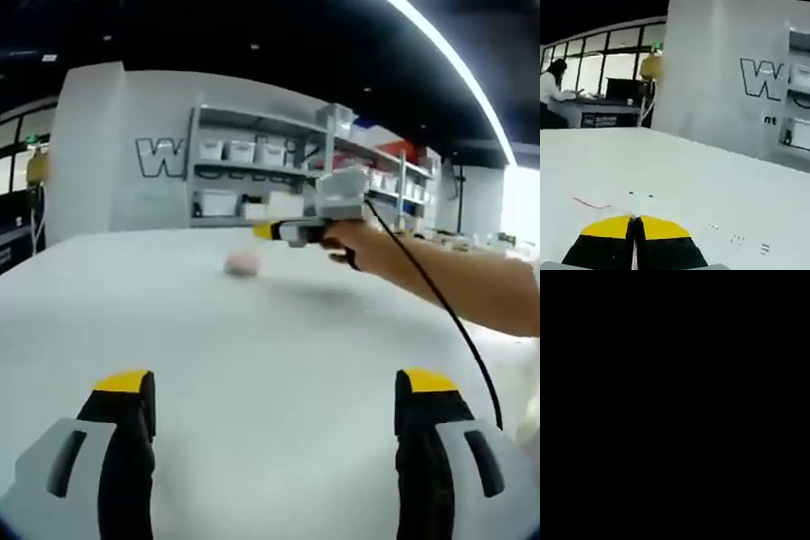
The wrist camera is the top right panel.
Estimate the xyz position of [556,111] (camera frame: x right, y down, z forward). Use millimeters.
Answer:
(-1372, -266, 2038)

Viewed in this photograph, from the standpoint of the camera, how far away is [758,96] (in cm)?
240.5

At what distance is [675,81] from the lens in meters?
2.65

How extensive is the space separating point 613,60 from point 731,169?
3.94 metres

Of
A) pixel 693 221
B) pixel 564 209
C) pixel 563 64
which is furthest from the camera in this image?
pixel 563 64

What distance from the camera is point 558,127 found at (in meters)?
1.98

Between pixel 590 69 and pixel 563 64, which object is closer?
pixel 563 64

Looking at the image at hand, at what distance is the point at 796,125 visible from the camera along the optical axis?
1881 millimetres

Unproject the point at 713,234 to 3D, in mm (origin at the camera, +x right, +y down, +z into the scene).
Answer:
(59, 137, 253)

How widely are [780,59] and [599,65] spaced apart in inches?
141.97

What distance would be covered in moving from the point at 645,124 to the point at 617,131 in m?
2.03

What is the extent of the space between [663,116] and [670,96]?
0.30 m

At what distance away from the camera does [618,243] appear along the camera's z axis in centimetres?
8.0

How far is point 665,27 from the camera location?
3.29 m

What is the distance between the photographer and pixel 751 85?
2.43 metres

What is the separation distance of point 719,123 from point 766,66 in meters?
0.98

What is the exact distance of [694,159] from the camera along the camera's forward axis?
2.053 feet

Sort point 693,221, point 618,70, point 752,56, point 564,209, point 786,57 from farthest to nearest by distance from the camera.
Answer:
point 618,70, point 752,56, point 786,57, point 693,221, point 564,209

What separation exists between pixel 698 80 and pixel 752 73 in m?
0.75

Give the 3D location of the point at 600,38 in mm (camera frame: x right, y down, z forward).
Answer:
(-1622, -2245, 3999)

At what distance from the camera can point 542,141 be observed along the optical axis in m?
0.48

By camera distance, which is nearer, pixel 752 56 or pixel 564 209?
pixel 564 209

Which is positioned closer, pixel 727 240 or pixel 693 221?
pixel 727 240
